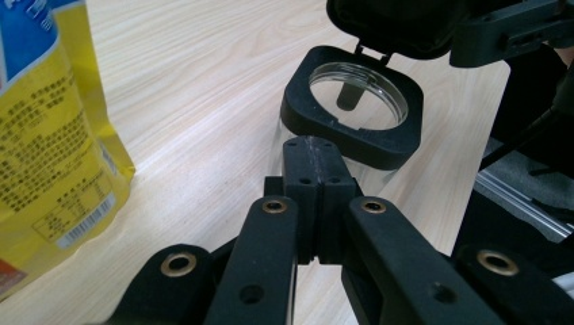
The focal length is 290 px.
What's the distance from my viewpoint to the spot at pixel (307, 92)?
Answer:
0.15 m
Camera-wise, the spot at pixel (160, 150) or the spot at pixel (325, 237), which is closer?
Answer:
the spot at pixel (325, 237)
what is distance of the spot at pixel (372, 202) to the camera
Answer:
0.08 m
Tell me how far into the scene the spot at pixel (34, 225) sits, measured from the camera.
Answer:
0.12 m
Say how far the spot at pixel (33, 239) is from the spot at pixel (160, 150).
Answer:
0.10 m
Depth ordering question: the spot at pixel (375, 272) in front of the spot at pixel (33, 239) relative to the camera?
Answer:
yes
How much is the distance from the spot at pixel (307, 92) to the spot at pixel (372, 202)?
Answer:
0.09 m
